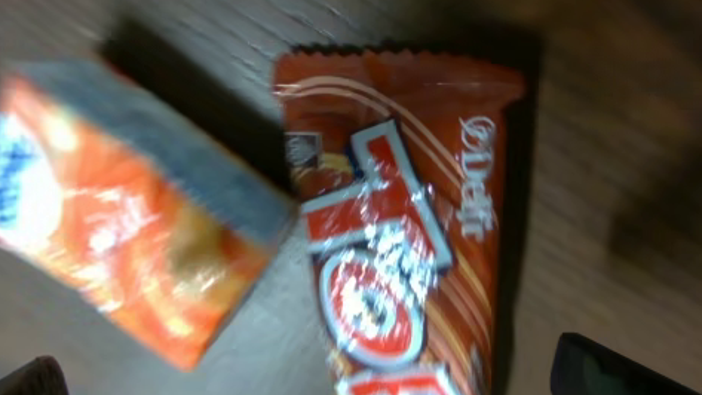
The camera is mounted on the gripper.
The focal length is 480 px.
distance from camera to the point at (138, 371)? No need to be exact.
0.17 m
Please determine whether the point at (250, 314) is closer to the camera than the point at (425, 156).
no
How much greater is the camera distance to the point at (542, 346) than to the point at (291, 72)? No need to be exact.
0.02 m
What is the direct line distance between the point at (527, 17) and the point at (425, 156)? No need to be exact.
0.04 m
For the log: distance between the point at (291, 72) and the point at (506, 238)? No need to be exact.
0.07 m
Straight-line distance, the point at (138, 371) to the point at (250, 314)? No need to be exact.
0.06 m
